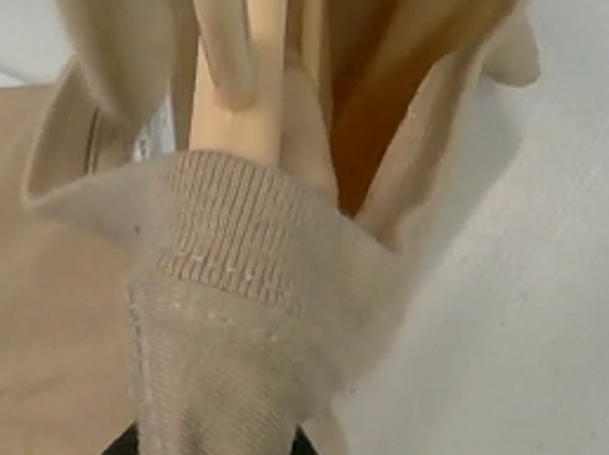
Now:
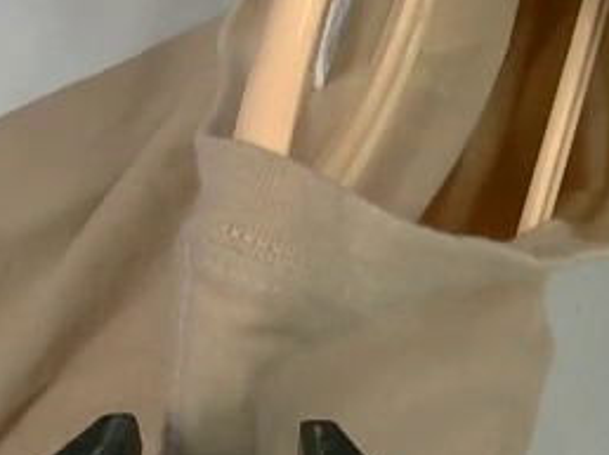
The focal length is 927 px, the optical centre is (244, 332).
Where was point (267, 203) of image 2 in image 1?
moved
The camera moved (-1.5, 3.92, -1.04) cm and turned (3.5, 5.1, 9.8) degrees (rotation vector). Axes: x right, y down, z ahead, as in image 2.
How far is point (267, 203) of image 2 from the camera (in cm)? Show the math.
Same point in image 1: it moved, so can't triangulate
Depth by eye ~ 15.1 cm
